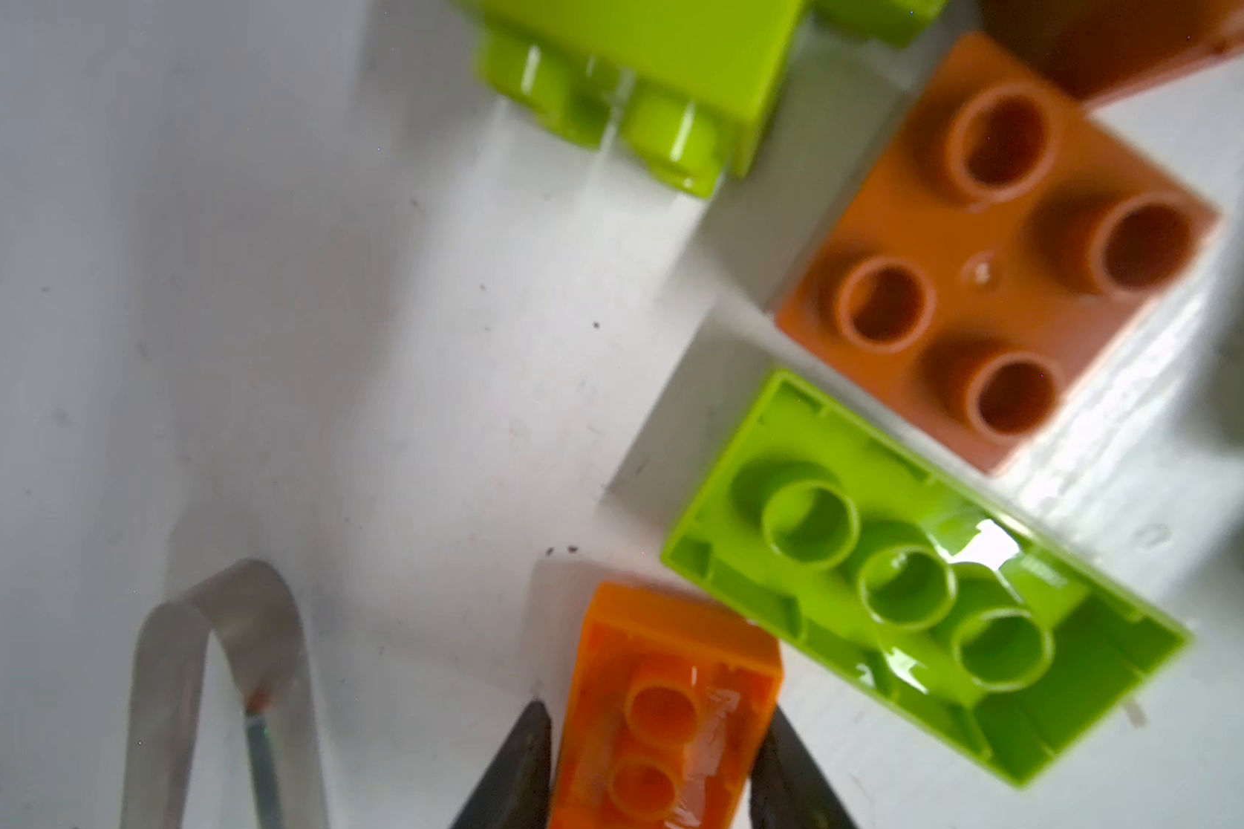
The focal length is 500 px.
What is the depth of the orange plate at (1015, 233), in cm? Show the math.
True span: about 3.0 cm
Opposite edges: (870, 173), (1107, 348)
Span in pixels = sqrt((1107 - 870)^2 + (348 - 173)^2) = 295 px
Depth = focal length * true span / span in pixels = 500 * 3.0 / 295 = 5.1 cm
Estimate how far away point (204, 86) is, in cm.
7.9
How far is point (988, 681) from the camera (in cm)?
7.4
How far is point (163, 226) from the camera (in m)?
0.087
